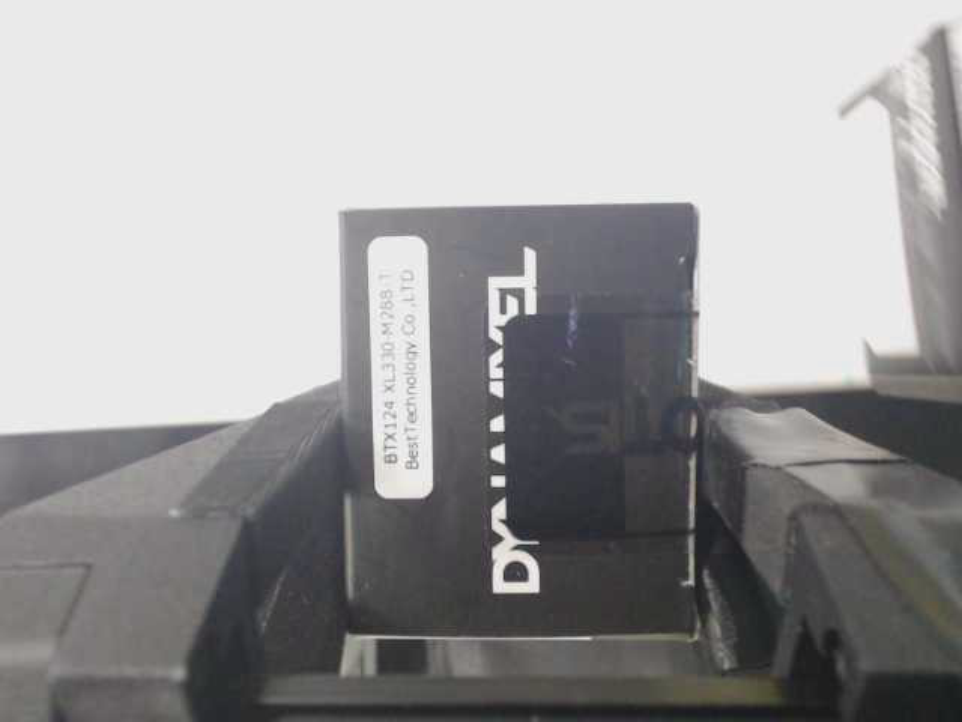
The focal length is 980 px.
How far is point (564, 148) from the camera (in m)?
0.210
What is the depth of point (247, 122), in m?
0.215
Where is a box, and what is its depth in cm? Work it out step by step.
Location: (519, 372)
Edges: (519, 208), (519, 635)
Apparent span = 635 - 208 = 427 px
Real span ~ 5.9 cm
Depth = focal length * real span / apparent span = 980 * 5.9 / 427 = 13.5 cm
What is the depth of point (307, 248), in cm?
21.5
